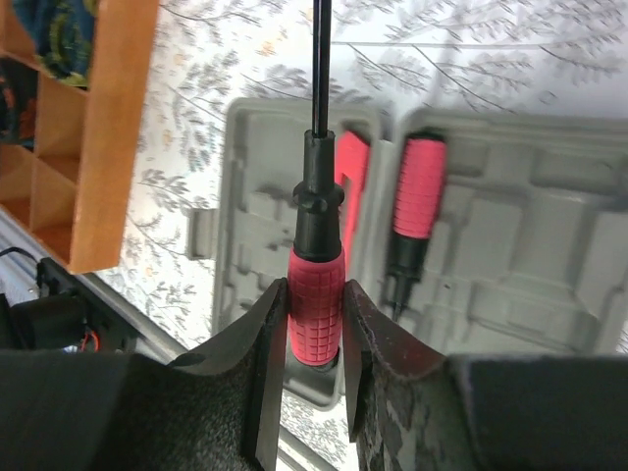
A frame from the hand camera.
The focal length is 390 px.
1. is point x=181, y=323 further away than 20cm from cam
Yes.
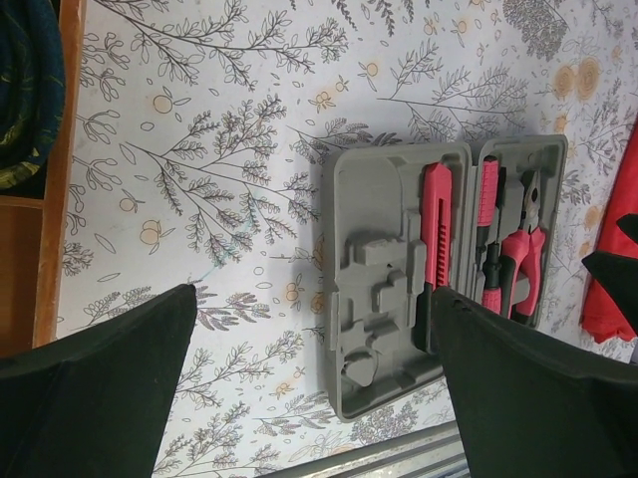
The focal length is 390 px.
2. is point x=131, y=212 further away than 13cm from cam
Yes.
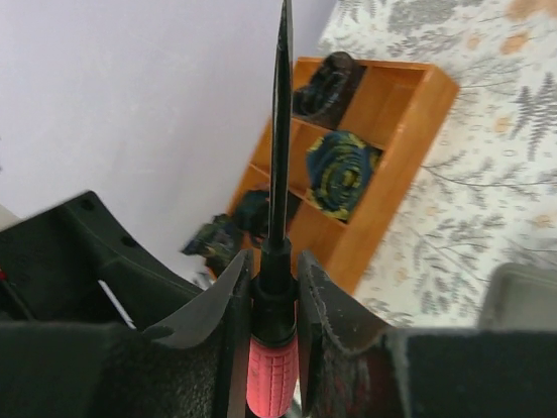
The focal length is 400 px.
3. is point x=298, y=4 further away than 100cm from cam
No.
